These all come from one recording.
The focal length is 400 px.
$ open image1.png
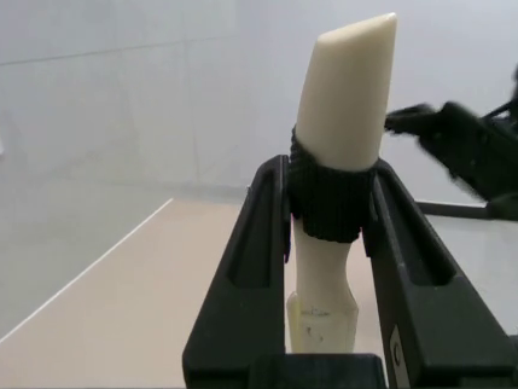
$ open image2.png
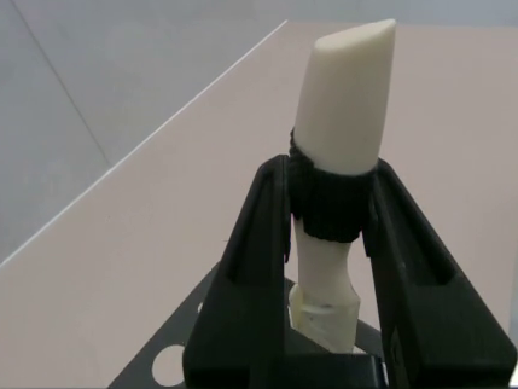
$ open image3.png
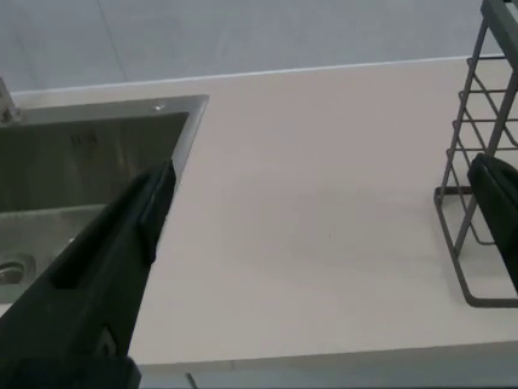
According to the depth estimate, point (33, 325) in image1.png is 27 in from the camera.
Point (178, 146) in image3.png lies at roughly 22 in from the camera.
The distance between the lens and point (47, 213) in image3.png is 29 in.
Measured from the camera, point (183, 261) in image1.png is 35 in away.
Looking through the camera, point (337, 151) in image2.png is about 4 in away.
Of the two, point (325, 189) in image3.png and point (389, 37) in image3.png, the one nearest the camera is point (325, 189) in image3.png.
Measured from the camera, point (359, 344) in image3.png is 12 in away.
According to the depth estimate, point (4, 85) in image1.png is 26 in from the camera.
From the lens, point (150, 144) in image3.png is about 26 in away.
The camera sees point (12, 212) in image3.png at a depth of 29 in.
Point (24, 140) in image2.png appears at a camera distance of 21 in.
